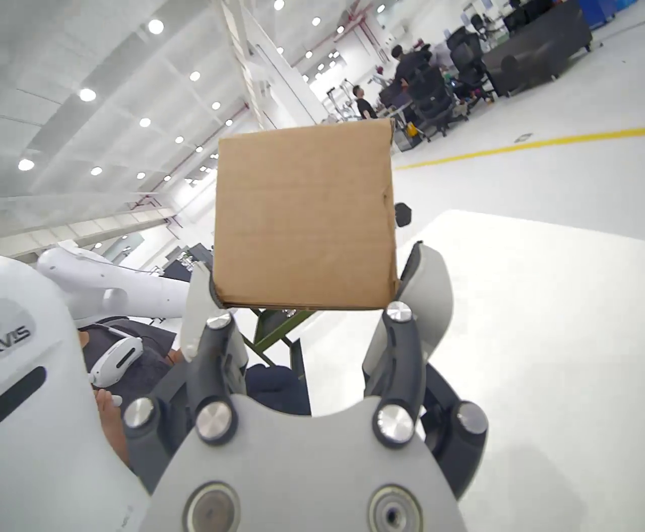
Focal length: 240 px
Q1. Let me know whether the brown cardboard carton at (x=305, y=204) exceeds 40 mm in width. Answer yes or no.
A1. yes

